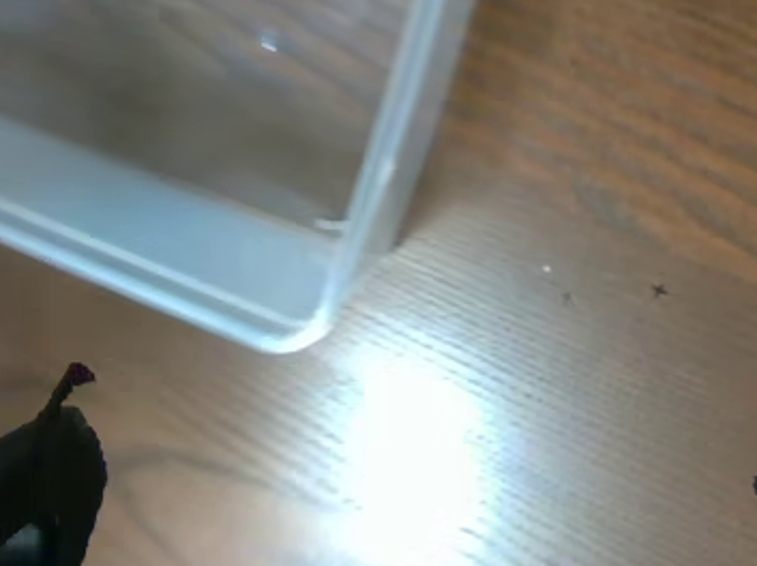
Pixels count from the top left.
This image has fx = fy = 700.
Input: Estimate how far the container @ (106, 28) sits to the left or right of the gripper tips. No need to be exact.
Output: About 16 centimeters left, I think.
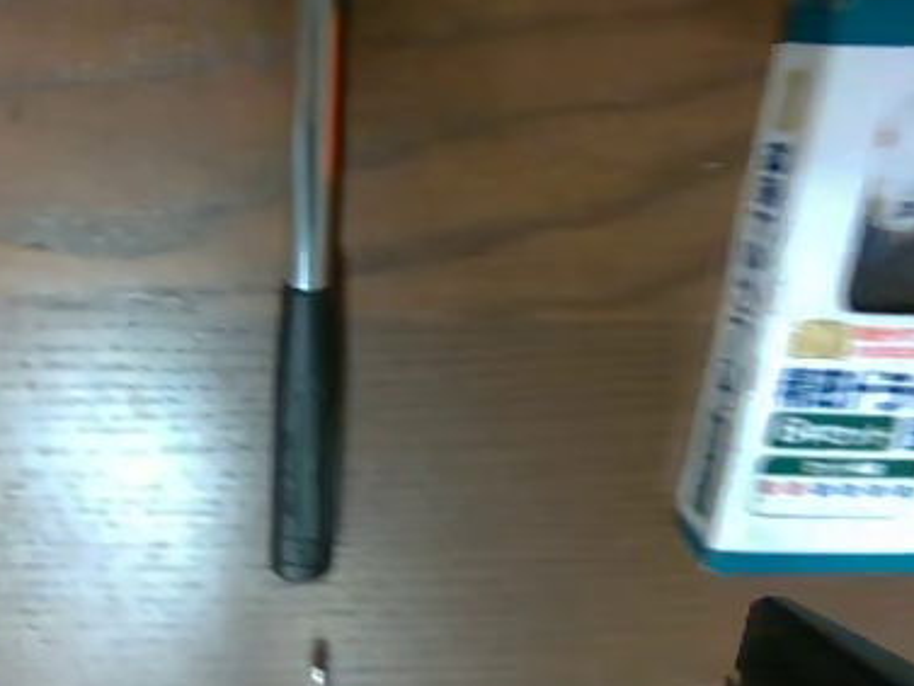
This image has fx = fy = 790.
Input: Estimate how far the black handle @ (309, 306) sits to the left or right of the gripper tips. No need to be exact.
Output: About 1 centimeter left, I think.
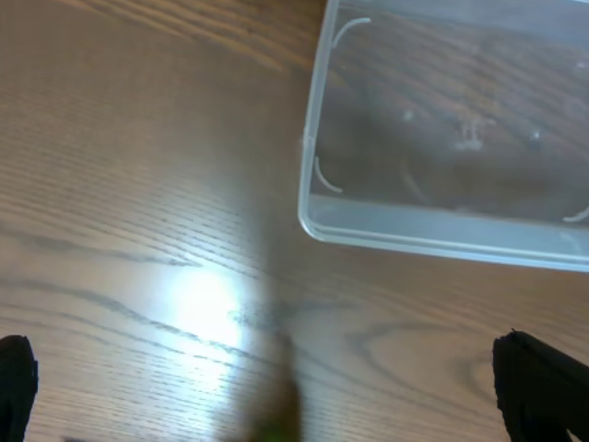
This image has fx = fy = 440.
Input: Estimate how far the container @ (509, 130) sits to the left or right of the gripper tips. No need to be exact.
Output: About 21 centimeters right, I think.
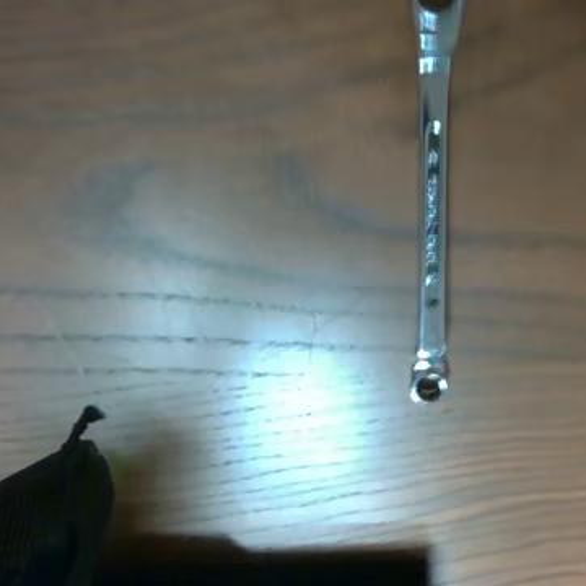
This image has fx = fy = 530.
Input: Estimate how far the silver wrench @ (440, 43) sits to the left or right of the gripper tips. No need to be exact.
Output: About 3 centimeters right, I think.
